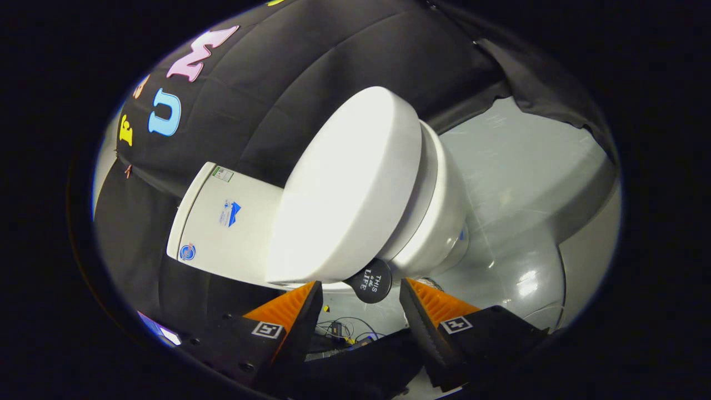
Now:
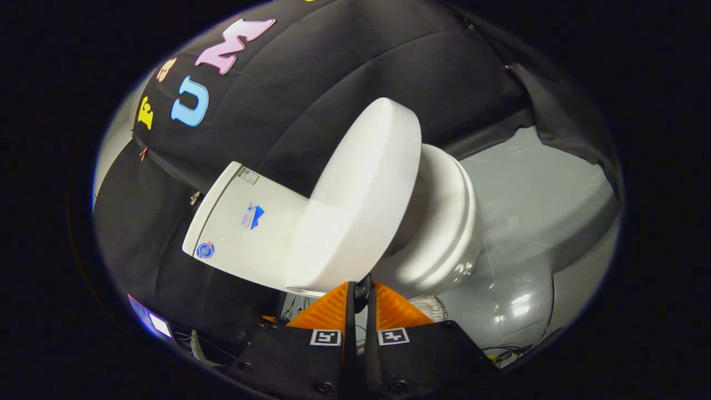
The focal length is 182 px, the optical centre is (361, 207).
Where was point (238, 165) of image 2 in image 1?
[211, 165]
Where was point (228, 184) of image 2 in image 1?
[203, 184]
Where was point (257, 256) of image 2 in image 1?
[238, 253]
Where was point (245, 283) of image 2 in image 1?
[242, 287]
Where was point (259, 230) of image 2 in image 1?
[238, 226]
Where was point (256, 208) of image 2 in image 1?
[233, 204]
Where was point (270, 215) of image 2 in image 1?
[248, 211]
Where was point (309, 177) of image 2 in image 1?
[285, 169]
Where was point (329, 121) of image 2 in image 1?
[298, 111]
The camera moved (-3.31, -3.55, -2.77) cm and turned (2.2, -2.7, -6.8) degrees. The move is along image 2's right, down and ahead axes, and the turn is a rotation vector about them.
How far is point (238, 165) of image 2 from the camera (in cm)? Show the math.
Same point in image 1: (211, 165)
Lens distortion: too large to triangulate
Estimated depth ≈ 45.9 cm
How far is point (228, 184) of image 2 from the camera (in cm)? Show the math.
Same point in image 1: (203, 184)
Lens distortion: too large to triangulate
Estimated depth ≈ 41.9 cm
